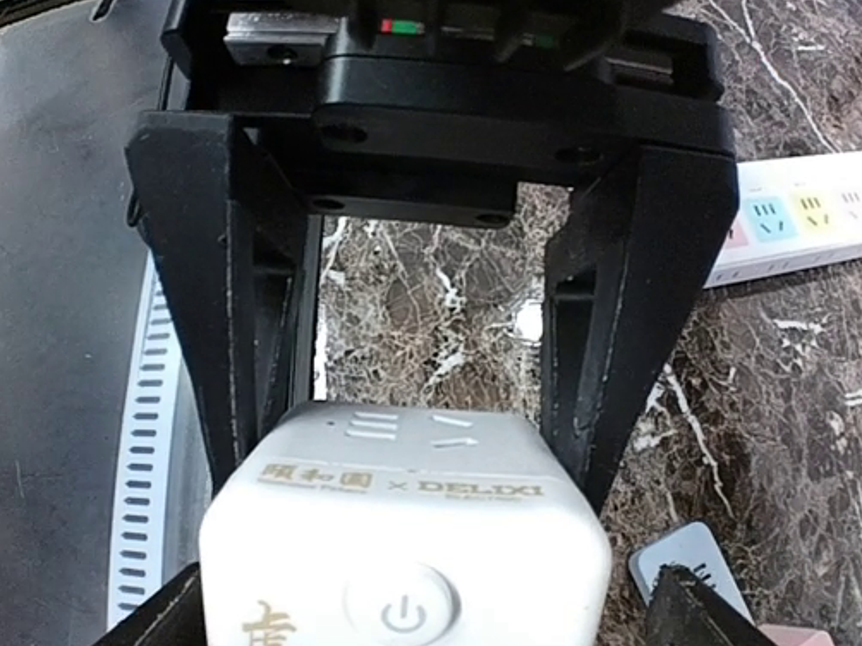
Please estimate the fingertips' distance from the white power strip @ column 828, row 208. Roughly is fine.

About 39 cm

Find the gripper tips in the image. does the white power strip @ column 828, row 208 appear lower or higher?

Higher

